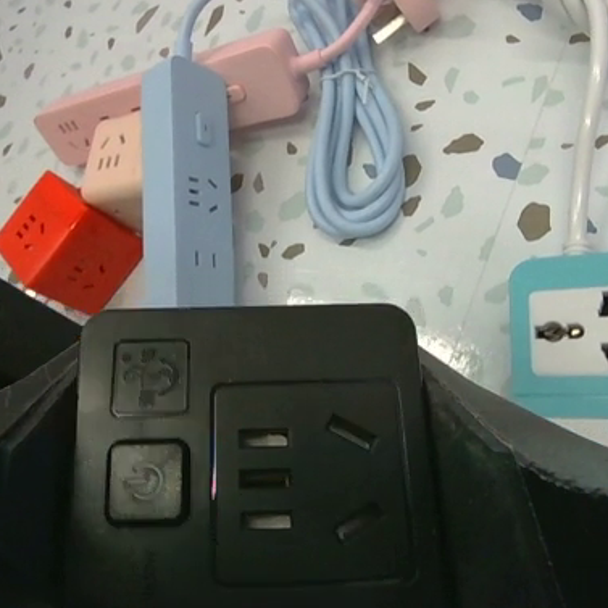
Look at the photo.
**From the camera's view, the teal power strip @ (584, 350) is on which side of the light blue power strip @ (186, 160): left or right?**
right

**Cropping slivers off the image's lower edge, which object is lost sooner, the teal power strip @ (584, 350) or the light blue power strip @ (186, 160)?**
the teal power strip

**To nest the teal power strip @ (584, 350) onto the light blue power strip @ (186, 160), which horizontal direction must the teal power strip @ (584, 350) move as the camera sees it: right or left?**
left

